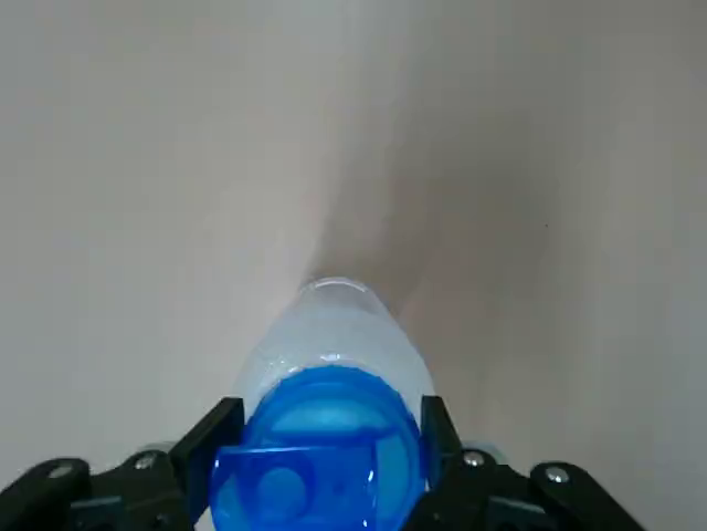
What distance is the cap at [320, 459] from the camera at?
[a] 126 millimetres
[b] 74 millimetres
a

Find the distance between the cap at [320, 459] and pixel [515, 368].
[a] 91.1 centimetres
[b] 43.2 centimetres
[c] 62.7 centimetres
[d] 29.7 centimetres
d

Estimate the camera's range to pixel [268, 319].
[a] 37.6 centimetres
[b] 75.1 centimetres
a

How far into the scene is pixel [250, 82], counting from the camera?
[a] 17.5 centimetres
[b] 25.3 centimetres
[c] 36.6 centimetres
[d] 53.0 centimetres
c

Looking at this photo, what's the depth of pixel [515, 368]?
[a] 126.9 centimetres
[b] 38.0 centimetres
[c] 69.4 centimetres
b

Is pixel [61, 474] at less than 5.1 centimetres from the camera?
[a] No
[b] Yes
a

